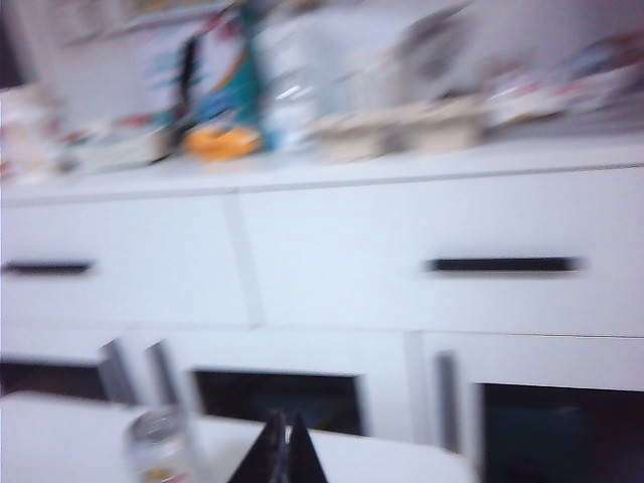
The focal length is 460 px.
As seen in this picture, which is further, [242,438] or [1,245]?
[1,245]

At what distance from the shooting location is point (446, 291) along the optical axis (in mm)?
524

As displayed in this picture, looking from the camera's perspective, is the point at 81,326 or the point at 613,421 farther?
the point at 81,326

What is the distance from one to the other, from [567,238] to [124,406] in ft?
2.21

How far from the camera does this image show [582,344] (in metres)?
0.51

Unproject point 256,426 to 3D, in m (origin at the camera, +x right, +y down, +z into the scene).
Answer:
(-0.094, 0.244, 0.602)

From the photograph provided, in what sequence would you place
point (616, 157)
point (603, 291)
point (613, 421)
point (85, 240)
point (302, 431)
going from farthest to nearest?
point (85, 240) > point (613, 421) > point (603, 291) > point (616, 157) > point (302, 431)

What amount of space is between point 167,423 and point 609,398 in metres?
0.49

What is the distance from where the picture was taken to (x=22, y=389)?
79.5 centimetres

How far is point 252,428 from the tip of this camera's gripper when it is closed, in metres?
0.56

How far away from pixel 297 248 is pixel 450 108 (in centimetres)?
23.1

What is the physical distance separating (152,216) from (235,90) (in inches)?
19.06

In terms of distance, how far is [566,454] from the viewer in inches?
22.58

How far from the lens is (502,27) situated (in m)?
0.90

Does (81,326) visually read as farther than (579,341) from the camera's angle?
Yes

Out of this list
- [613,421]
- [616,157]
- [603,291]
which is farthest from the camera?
[613,421]

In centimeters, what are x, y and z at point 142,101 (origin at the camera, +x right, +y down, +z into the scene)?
(-51.7, -38.7, 128.2)

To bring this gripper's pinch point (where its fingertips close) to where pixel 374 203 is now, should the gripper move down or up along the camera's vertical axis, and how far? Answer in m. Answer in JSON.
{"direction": "up", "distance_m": 0.077}

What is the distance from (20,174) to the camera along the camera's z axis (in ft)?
2.29

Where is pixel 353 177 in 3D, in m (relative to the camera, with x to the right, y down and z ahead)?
(0.028, -0.068, 0.500)

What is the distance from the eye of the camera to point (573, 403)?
543 millimetres

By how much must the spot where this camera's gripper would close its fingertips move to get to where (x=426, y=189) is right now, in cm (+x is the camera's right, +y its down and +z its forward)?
(11.3, -9.1, 39.0)

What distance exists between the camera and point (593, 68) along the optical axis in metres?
0.68

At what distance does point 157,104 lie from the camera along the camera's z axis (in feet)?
3.51

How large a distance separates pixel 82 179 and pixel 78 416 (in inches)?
13.50

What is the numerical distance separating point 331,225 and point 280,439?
44.3 centimetres

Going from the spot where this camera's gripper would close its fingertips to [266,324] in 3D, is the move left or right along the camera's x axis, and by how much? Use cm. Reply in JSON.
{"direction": "left", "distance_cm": 7.3}
